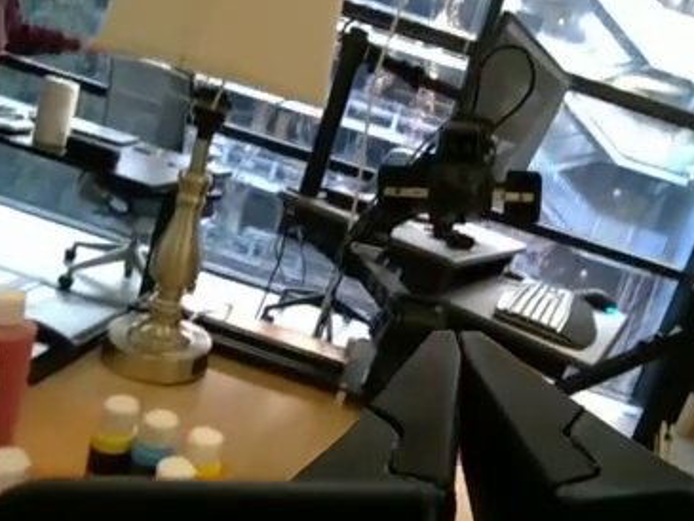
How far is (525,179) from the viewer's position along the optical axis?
27.25 inches

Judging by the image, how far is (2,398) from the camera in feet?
1.630

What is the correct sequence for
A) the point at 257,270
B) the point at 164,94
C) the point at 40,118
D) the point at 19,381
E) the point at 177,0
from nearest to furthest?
1. the point at 19,381
2. the point at 177,0
3. the point at 40,118
4. the point at 164,94
5. the point at 257,270

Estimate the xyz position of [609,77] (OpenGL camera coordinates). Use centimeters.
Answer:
(145.5, 101.6, -328.0)

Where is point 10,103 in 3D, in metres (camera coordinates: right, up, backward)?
(-1.298, 0.610, -2.474)

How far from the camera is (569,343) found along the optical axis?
1145 millimetres

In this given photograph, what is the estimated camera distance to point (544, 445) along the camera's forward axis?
2.53 inches

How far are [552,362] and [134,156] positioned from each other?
5.786 ft

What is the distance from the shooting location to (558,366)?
3.665ft

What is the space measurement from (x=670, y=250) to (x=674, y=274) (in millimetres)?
145

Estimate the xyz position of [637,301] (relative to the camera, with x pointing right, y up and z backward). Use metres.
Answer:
(1.681, -0.236, -3.426)

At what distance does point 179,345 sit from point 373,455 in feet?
2.443

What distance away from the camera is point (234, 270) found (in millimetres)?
3842

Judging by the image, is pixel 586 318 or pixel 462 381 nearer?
pixel 462 381

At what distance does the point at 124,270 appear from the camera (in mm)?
3270

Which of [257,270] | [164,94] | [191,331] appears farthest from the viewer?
[257,270]

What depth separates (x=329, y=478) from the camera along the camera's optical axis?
0.059 m

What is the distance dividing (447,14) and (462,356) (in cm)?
368.2

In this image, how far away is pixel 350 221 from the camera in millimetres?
1331

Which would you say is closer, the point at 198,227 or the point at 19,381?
the point at 19,381

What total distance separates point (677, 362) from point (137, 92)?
3043 millimetres

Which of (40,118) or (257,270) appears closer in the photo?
(40,118)

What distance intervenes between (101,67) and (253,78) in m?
3.115
